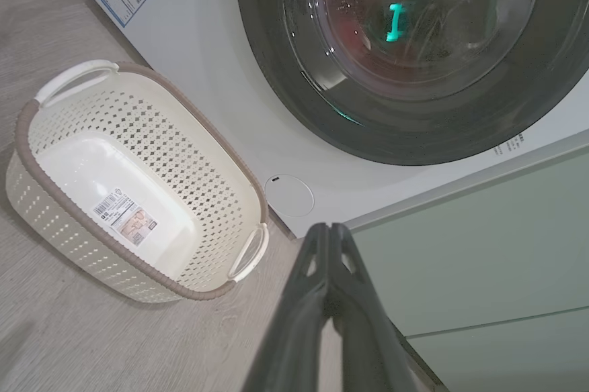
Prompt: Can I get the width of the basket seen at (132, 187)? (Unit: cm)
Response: 30.8 centimetres

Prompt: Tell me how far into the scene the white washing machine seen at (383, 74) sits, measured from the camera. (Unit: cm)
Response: 52.7 centimetres

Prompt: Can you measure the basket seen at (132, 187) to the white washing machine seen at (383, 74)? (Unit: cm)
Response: 43.9 centimetres

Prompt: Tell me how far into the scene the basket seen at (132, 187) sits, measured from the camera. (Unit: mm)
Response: 524 millimetres

